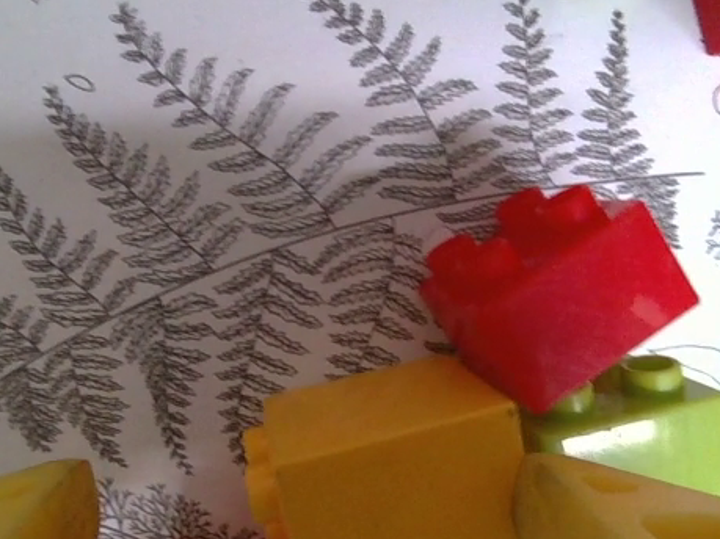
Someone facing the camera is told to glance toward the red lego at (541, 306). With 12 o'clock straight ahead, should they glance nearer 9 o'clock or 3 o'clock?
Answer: 9 o'clock.
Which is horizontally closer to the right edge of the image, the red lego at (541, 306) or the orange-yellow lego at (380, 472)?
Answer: The red lego.
